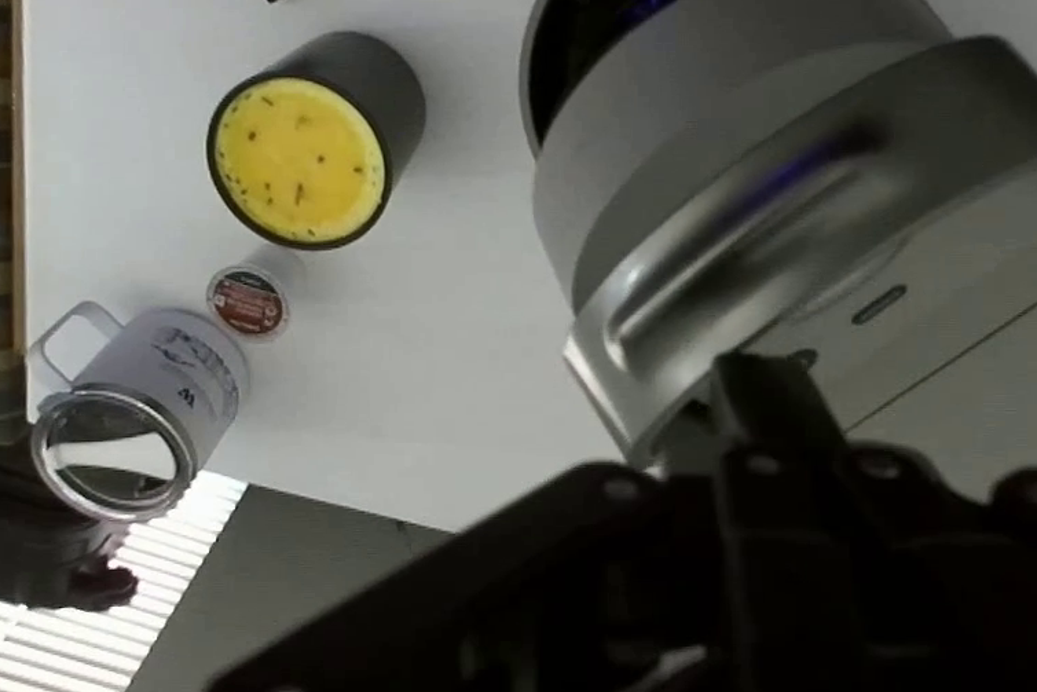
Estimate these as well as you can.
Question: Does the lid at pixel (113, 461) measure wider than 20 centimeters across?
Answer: no

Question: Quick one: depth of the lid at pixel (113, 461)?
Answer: about 56.4 centimeters

